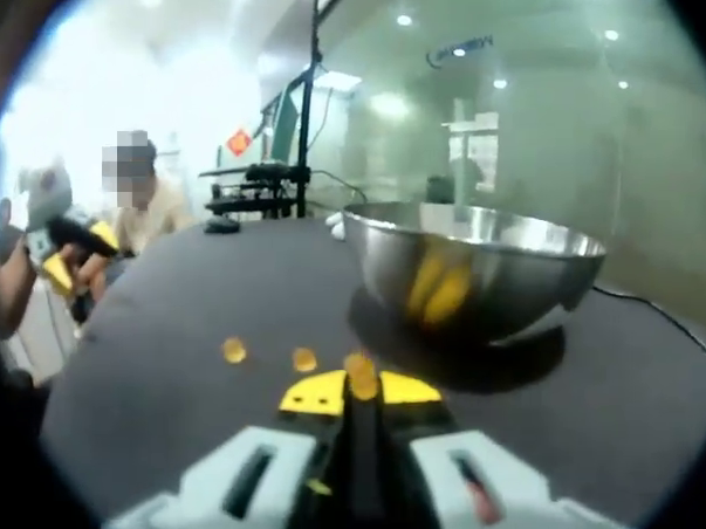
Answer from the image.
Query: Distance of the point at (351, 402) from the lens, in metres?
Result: 0.117
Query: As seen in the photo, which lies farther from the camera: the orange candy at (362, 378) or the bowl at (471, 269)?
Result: orange candy
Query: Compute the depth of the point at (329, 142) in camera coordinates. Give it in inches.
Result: 46.4
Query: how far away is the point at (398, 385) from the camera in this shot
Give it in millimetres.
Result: 98
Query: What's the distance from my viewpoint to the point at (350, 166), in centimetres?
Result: 104.2
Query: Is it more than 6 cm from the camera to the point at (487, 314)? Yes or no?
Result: Yes.
